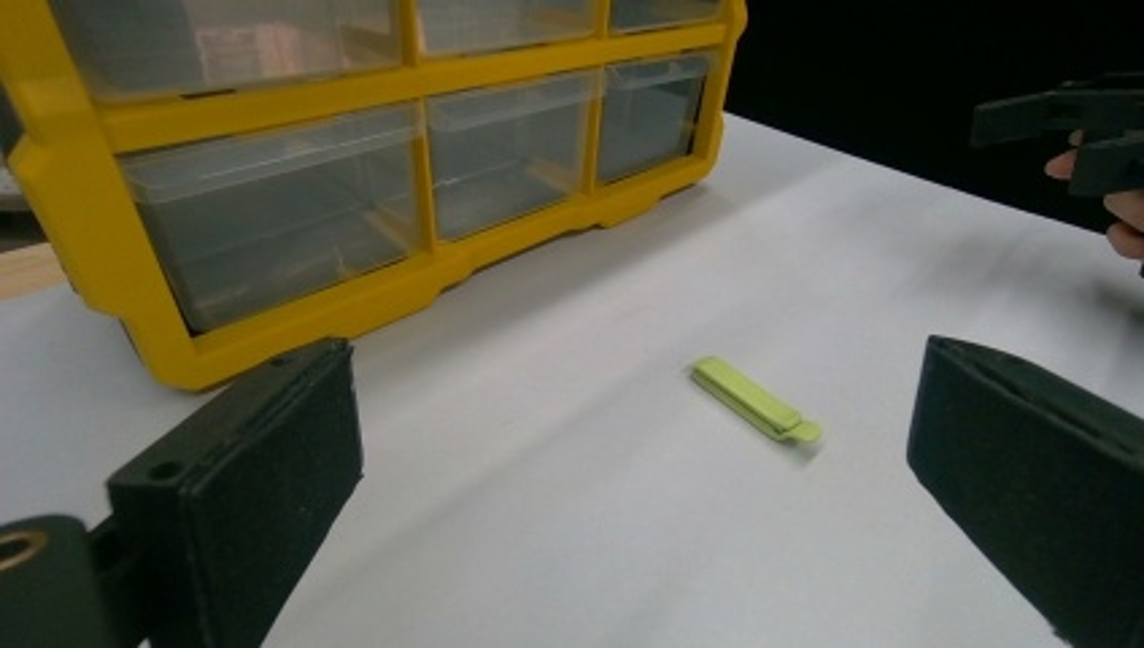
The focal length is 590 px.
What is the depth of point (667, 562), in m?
0.21
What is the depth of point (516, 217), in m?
0.35
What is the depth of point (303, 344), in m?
0.27
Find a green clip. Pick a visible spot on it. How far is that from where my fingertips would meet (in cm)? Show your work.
Where the fingertips would meet: pixel (622, 363), depth ~ 11.4 cm
Green clip: pixel (732, 387), depth ~ 27.1 cm
Forward = object depth - fingertip depth = 27.1 - 11.4 = 15.7 cm
Right of the fingertips ~ 6.4 cm
Down from the fingertips ~ 2.2 cm
Distance = sqrt(forward**2 + right**2 + down**2) = sqrt(15.7**2 + 6.4**2 + 2.2**2) = 17.1 cm
